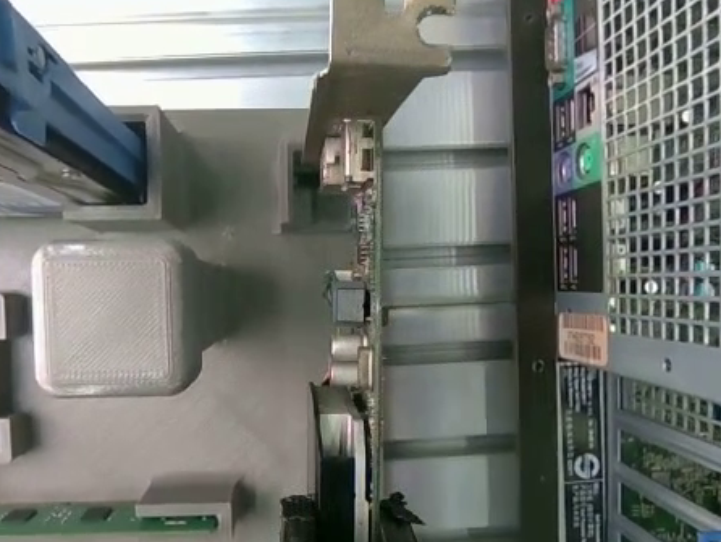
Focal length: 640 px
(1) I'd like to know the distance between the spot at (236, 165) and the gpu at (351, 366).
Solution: 13.1 cm
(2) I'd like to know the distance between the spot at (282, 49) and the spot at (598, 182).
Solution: 13.4 cm
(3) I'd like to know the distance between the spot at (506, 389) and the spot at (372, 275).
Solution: 14.7 cm
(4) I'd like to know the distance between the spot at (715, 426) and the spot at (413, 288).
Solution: 12.8 cm
